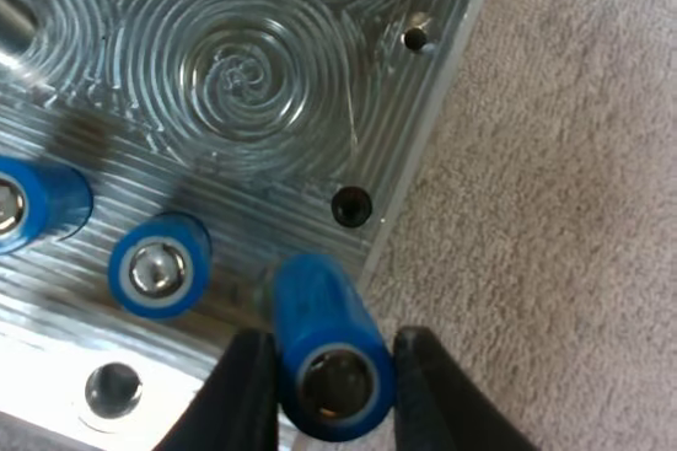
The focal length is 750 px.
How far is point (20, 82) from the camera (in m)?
0.18
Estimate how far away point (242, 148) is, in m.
0.18
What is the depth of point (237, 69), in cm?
18.5
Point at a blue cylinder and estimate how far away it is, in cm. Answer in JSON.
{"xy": [337, 386], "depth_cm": 9.8}
